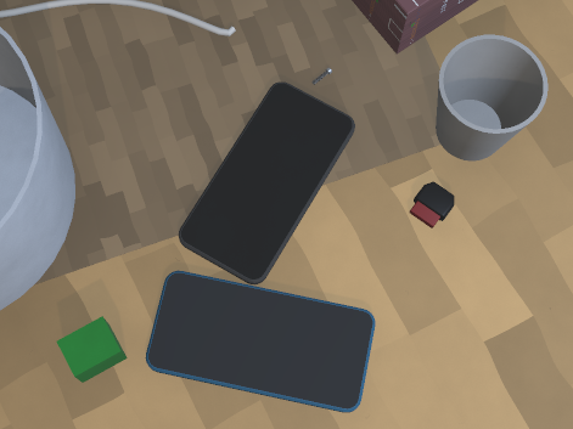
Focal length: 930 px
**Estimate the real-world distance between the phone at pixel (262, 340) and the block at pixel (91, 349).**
About 0.113 m

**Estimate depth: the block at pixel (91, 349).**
About 0.606 m

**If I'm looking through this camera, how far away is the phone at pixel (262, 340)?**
About 0.630 m

